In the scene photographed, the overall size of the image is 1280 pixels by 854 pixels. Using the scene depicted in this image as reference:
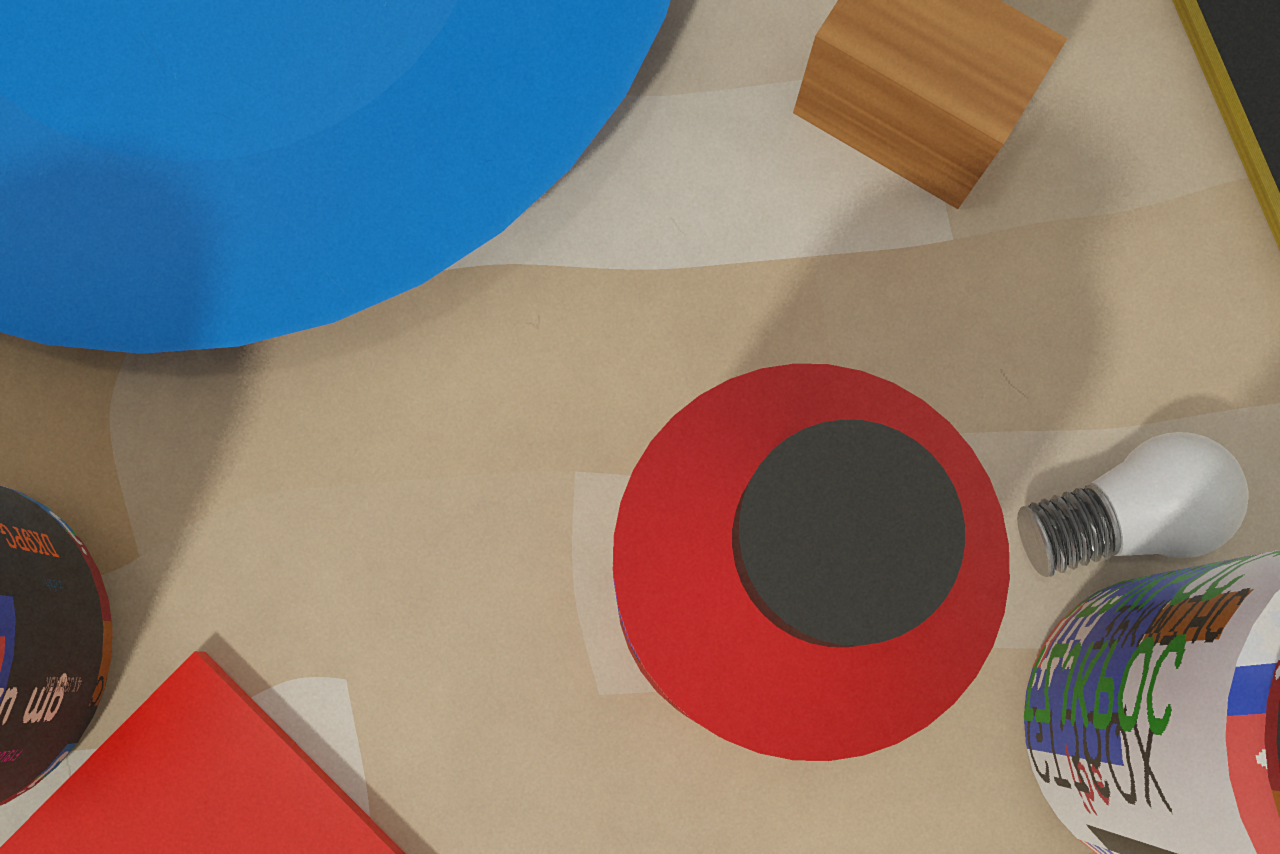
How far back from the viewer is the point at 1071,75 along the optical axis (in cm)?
34.9

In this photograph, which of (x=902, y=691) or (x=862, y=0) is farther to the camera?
(x=862, y=0)

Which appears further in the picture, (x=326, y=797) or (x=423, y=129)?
(x=423, y=129)

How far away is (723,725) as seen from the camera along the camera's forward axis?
0.224 metres

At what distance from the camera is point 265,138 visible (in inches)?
13.42

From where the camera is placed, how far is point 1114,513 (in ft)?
1.014

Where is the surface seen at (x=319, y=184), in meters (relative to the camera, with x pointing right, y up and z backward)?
(-0.075, 0.057, -0.334)

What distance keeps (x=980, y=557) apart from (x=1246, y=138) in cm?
17.4

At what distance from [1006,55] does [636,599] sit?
15.4 centimetres

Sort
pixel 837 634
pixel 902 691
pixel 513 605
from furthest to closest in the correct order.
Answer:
pixel 513 605 → pixel 902 691 → pixel 837 634

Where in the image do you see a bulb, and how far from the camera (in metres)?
(1142, 507), 0.307 metres

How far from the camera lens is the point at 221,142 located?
0.341m

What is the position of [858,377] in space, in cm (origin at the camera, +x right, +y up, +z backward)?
(3.6, 0.8, -23.4)

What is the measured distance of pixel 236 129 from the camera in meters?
0.341

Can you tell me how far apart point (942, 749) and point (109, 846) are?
0.603 ft

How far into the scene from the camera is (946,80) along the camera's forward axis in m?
0.304

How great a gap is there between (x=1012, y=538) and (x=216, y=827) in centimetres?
18.9

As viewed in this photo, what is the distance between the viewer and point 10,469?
0.331m
